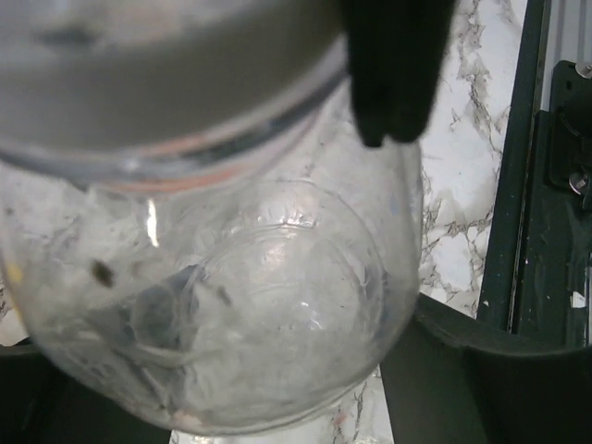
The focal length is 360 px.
Q1. If you measured straight from the spot at (435,155) to the spot at (505,233) with a ruler, what would you get? A rough figure will do.
A1. 0.11 m.

Q2. Which is farther out, the spot at (524,385) or the spot at (452,243)?
A2. The spot at (452,243).

Q3. Depth reading at the spot at (561,212)? A rough figure will do.
A3. 0.38 m.

Q4. What's the camera depth reading for the spot at (505,233)? A rough figure will do.
A4. 0.37 m.

Q5. Depth to the spot at (536,322), please. A rough figure will do.
A5. 0.33 m.

Q6. How far away from the viewer does the spot at (456,185) sit? A rough figure will do.
A6. 0.38 m.

Q7. I'm checking: the spot at (435,155) further than 0.63 m from the camera? Reply YES or NO.
A7. NO.

